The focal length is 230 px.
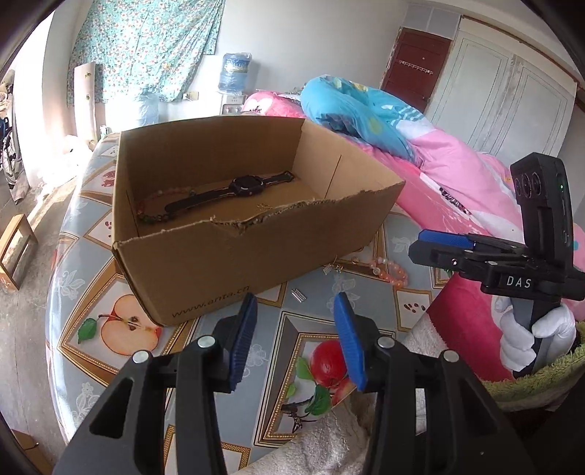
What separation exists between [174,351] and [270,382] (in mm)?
82

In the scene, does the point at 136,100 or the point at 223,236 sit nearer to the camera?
the point at 223,236

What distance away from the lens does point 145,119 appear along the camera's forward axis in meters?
1.254

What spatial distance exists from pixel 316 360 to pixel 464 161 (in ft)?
1.935

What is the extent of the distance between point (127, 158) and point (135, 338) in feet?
0.680

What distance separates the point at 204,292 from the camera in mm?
156

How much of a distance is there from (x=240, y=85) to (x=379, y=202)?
1835 millimetres

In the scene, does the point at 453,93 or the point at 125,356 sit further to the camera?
the point at 453,93

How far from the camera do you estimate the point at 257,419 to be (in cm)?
13.0

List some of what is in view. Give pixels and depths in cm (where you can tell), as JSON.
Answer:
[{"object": "black watch", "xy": [245, 184], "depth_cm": 30.3}, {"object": "pink bead bracelet", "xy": [393, 272]}, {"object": "thin beaded chain", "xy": [153, 218]}, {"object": "fruit-print cloth", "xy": [109, 292], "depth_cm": 16.0}]

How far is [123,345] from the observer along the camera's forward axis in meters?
0.135

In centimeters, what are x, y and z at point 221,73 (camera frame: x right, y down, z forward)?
(-56.7, -137.7, 134.4)

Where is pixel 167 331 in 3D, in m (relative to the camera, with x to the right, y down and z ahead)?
(-0.106, 0.072, 0.160)

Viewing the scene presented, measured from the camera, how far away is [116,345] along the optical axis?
132 mm

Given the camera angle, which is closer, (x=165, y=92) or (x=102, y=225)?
(x=102, y=225)

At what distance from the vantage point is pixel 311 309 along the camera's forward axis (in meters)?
0.213

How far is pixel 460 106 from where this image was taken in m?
1.521

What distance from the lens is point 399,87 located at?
1.987 meters
